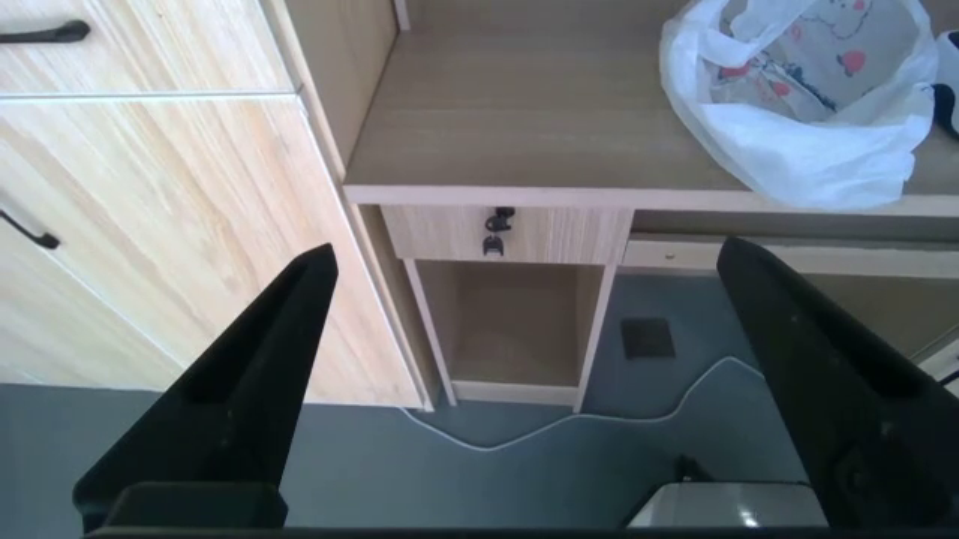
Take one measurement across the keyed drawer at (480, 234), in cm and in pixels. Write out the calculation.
True span ≈ 28.6 cm
Edges: (389, 233), (625, 236)
Apparent span = √((625 − 389)² + (236 − 233)²) = 236 px
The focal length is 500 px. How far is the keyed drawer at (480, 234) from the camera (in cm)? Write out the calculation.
Depth = focal length × true span / apparent span = 500 × 28.6 / 236 = 60.6 cm
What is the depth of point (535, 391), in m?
1.030
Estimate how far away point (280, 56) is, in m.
0.422
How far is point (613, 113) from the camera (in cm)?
59.3
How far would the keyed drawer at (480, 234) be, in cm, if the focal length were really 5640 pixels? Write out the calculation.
Depth = focal length × true span / apparent span = 5640 × 28.6 / 236 = 683.5 cm
